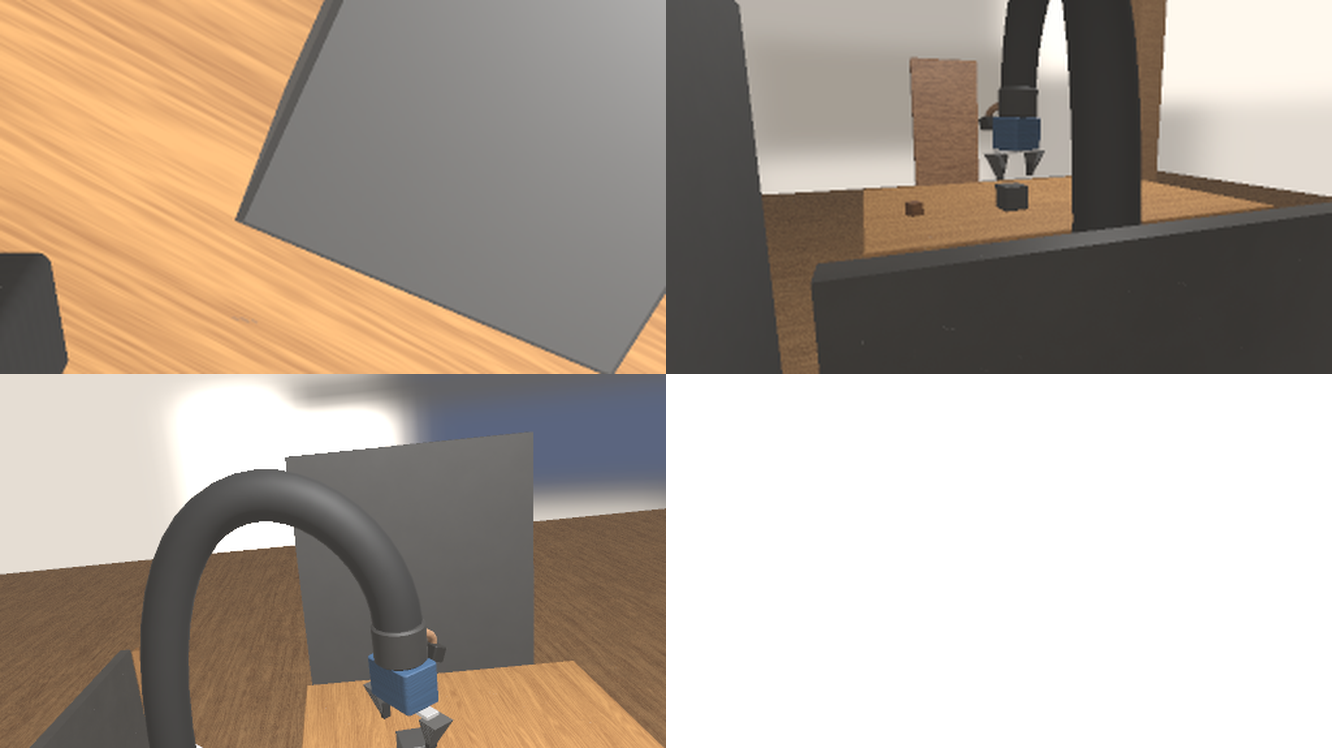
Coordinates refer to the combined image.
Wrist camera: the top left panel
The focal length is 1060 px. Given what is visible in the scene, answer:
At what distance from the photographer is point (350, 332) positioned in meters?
0.18

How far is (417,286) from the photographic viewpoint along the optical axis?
12.0cm

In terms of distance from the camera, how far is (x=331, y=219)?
0.12m

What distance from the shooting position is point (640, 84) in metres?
0.11

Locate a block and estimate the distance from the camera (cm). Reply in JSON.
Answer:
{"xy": [525, 90], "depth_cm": 10.9}

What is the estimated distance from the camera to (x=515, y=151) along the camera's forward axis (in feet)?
0.37

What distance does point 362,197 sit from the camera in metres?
0.12

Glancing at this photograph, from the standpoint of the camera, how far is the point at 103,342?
183 millimetres

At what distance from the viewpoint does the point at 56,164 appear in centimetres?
17.0

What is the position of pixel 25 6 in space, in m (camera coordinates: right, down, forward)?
(-0.046, -0.027, 0.160)

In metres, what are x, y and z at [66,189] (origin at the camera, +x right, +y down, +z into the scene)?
(-0.042, 0.000, 0.172)
